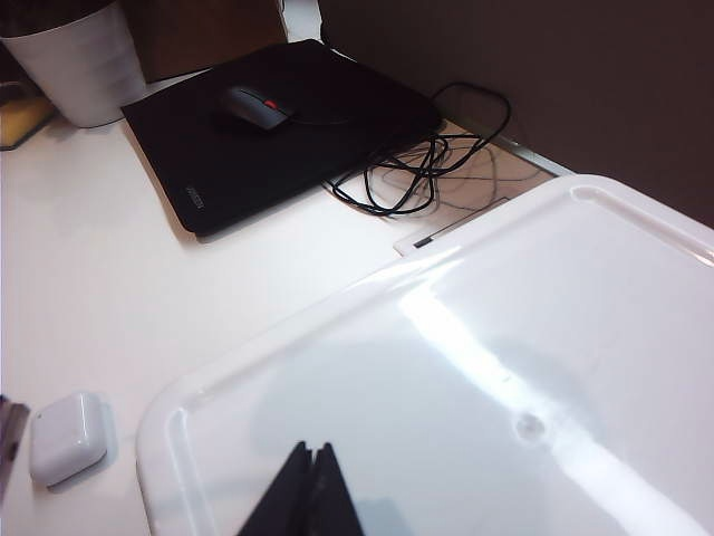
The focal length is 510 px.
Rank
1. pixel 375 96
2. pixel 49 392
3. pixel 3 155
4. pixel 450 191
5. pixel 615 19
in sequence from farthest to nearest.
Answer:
pixel 3 155, pixel 375 96, pixel 450 191, pixel 49 392, pixel 615 19

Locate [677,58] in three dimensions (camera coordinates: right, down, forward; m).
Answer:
(0.172, -0.114, 0.278)

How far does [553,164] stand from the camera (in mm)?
437

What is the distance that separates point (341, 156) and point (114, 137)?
1.184ft

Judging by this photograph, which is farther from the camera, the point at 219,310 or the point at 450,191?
the point at 450,191

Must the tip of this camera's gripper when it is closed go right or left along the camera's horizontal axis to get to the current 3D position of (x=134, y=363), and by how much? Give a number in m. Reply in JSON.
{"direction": "left", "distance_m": 0.158}

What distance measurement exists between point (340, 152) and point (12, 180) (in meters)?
0.440

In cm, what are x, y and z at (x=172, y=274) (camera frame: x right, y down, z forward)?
(-16.5, 0.7, 43.9)

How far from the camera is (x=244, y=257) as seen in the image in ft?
1.437

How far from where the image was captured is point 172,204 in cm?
48.1

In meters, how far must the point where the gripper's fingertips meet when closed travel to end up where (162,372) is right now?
0.299

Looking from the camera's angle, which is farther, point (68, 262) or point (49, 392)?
point (68, 262)

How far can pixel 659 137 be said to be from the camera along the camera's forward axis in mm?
315

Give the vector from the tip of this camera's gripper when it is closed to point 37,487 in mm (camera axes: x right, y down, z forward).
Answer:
(-191, 99, 216)

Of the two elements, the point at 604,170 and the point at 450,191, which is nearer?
the point at 604,170

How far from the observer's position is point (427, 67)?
51.1cm

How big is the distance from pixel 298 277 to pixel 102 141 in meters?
0.432

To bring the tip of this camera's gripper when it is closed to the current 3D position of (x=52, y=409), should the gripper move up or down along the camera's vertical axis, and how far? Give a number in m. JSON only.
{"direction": "down", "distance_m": 0.054}

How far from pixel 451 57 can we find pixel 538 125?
115 mm

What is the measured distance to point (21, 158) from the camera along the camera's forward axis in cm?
68.2

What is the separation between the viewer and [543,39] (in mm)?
359

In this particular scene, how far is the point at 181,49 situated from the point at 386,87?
36.9 centimetres

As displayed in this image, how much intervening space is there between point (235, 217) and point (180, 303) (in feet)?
0.318

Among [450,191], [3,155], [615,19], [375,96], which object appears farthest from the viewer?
[3,155]

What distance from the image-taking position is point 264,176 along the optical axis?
0.489m

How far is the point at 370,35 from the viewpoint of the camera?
0.582m

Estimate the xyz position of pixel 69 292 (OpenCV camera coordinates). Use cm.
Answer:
(-25.8, 2.3, 44.9)
